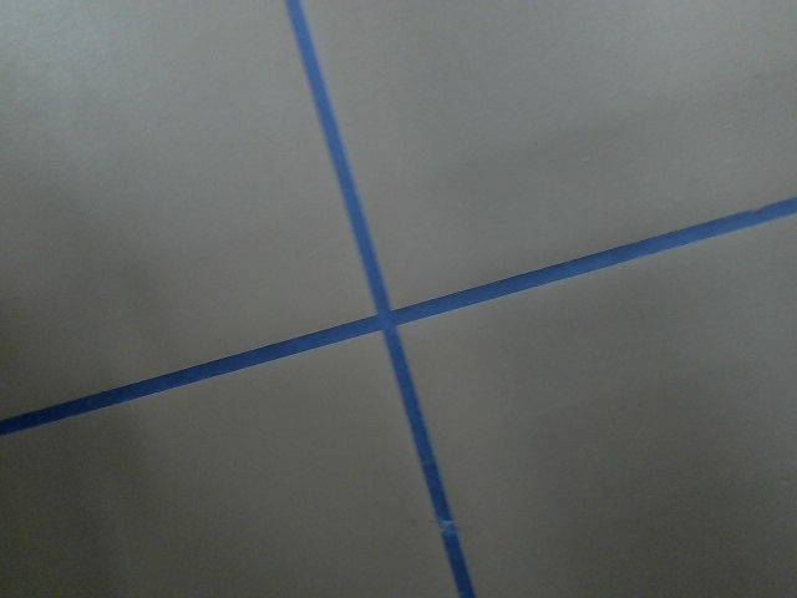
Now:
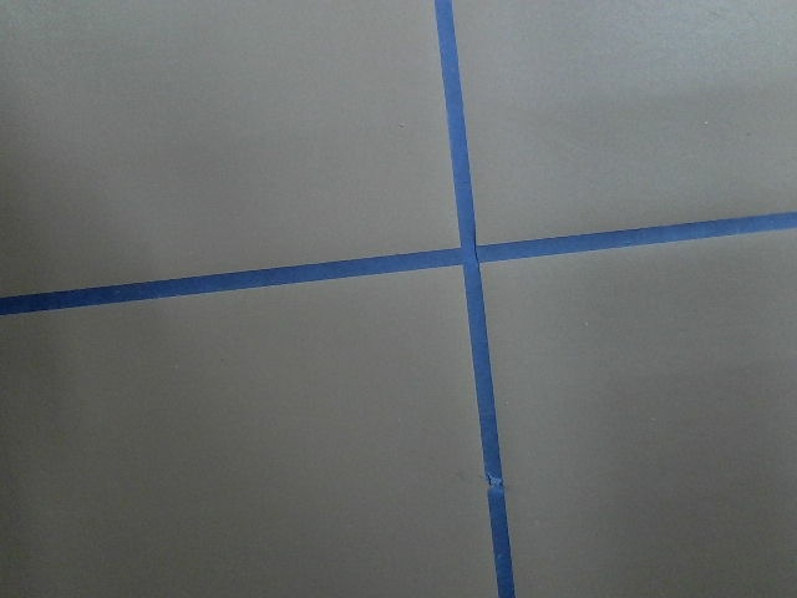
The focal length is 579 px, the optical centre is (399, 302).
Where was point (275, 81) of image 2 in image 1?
[190, 197]
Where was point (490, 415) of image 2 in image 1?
[430, 463]
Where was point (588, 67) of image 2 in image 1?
[466, 130]
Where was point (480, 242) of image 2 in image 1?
[393, 307]
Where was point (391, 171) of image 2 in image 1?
[304, 257]
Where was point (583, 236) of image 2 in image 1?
[488, 285]
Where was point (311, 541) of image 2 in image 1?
out of view
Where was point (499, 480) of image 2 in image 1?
[450, 522]
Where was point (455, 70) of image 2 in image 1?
[345, 156]
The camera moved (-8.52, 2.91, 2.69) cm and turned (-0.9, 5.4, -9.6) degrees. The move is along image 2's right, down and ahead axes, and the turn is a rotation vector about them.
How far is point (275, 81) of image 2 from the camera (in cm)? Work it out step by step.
In image 1: (190, 197)
Lens distortion: small
Corrected for the turn = (190, 197) rotated by (0.9, -5.4, 9.6) degrees = (148, 144)
Disparity in x = 148 - 275 = -127 px
Pixels from centre = 148 - 399 = -251 px
Depth = (focal length · move right - pixels from centre · move ahead) / disparity = (579 · (-8.52) - (-251) · 2.69) / (-127) = (-4933.08 - (-675.19)) / (-127) = -4257.89 / (-127) = 33.5 cm
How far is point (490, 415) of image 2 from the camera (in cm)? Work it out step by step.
In image 1: (430, 463)
Lens distortion: small
Corrected for the turn = (430, 463) rotated by (0.9, -5.4, 9.6) degrees = (349, 452)
Disparity in x = 349 - 490 = -141 px
Pixels from centre = 349 - 399 = -50 px
Depth = (focal length · move right - pixels from centre · move ahead) / disparity = (579 · (-8.52) - (-50) · 2.69) / (-141) = (-4933.08 - (-134.5)) / (-141) = -4798.58 / (-141) = 34.0 cm
